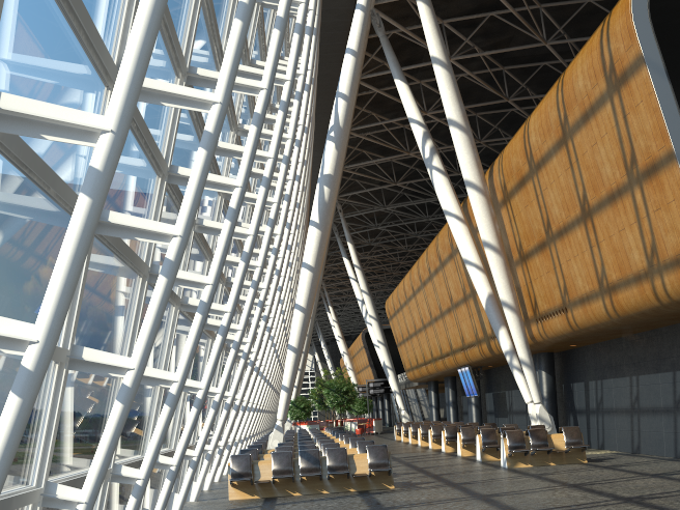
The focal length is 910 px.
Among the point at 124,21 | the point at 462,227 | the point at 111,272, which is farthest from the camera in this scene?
the point at 462,227

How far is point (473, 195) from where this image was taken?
2528 cm

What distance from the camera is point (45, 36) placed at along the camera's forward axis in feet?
19.5

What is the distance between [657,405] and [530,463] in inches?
135

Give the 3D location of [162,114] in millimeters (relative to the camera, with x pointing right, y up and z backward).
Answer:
(-1856, 1438, -9897)

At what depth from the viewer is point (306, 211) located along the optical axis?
32385mm

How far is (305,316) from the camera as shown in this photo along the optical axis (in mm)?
25113

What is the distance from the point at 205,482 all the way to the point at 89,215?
1647 centimetres

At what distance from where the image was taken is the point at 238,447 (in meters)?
28.2

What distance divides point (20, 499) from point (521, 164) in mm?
17903

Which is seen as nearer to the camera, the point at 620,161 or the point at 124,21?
the point at 124,21

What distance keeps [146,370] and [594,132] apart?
11121 mm

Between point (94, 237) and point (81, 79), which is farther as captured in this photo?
point (94, 237)

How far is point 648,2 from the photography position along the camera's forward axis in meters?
15.5

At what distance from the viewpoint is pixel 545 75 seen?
48377mm

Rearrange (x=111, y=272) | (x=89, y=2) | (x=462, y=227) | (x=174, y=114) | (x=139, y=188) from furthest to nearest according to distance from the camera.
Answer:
(x=462, y=227) → (x=174, y=114) → (x=139, y=188) → (x=111, y=272) → (x=89, y=2)

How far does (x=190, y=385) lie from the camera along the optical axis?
1260 centimetres

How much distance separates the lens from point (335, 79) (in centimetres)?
3586

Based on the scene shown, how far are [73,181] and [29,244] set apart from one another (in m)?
0.94

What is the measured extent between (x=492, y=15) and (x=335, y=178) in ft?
55.4

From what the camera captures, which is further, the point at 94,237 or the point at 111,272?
the point at 111,272

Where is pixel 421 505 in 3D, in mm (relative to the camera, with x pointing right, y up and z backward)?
(1298, -3950, -14119)

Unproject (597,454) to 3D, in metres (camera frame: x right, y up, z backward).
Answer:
(6.80, -5.22, -23.62)
